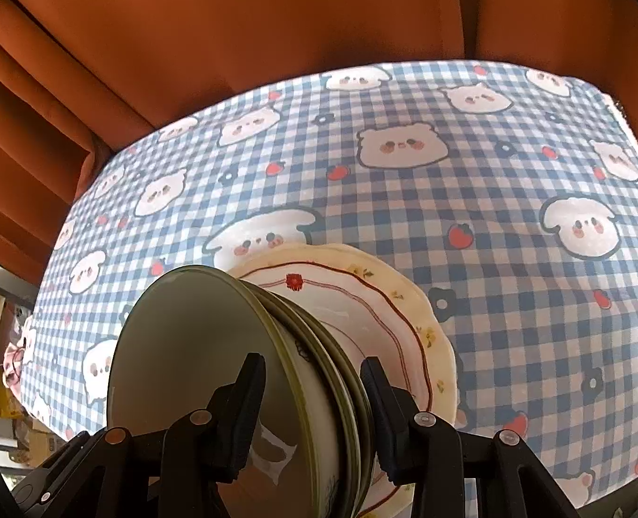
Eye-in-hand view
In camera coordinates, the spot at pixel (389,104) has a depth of 339 millimetres.
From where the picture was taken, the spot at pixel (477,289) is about 204 millimetres away.
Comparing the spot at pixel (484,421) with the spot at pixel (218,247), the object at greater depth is the spot at pixel (218,247).
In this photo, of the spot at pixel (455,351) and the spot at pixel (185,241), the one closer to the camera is the spot at pixel (455,351).
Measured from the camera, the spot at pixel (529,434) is 142 millimetres away.
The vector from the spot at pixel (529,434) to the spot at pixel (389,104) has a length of 391 millimetres.
